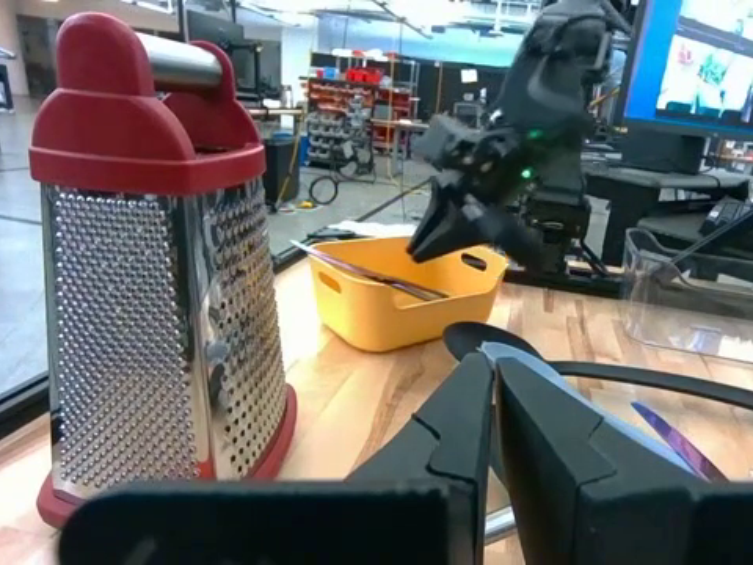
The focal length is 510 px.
What's the fingertip-to-target distance if the target is the handle at (185, 68)?
Answer:
About 257 mm straight-line.
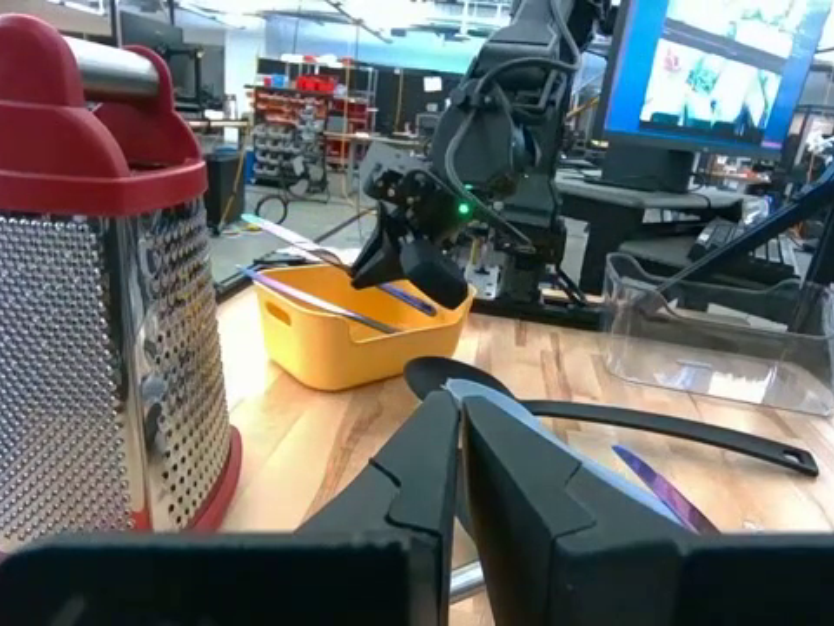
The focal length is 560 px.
What's the fingertip-to-target distance if the target is the handle at (119, 75)?
Answer:
About 254 mm straight-line.
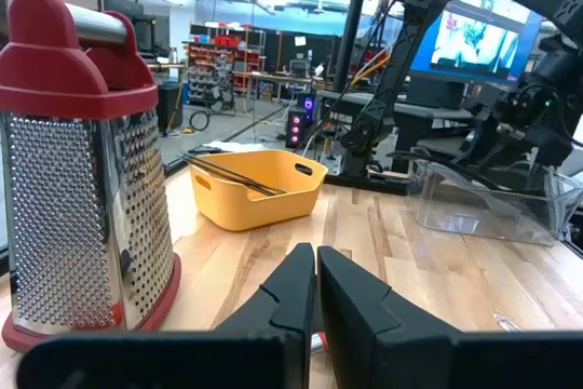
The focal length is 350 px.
What's the fingertip-to-target distance if the target is the handle at (102, 31)?
Answer:
About 254 mm straight-line.
